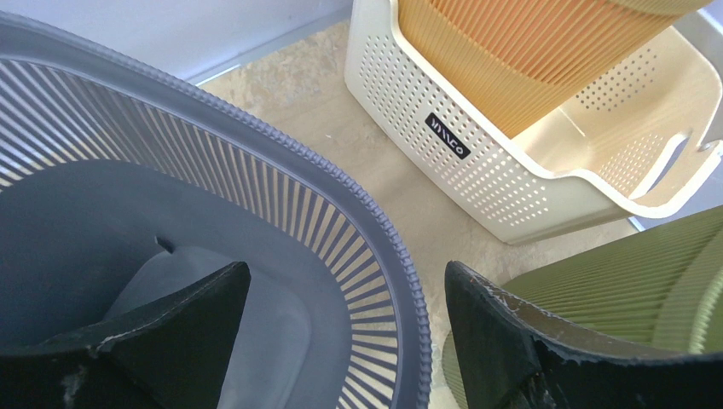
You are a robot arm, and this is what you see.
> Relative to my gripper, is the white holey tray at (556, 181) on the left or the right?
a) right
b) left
a
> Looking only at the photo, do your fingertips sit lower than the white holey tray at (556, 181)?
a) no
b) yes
b
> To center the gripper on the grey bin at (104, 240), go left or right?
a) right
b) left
b
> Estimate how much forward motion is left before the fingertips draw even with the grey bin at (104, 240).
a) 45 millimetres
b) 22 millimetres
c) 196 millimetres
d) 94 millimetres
d
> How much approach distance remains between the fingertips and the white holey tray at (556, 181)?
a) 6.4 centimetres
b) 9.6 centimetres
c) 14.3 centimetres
c
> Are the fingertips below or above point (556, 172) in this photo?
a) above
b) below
b
